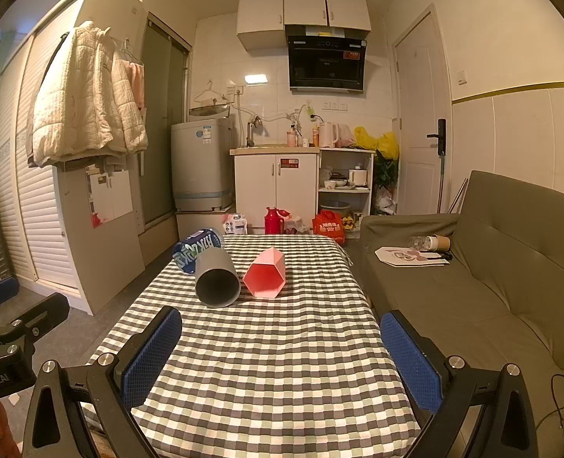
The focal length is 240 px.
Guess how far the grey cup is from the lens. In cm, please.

40.4 centimeters

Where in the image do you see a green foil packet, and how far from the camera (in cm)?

can't see any green foil packet

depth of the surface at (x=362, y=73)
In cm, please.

185.5 centimeters

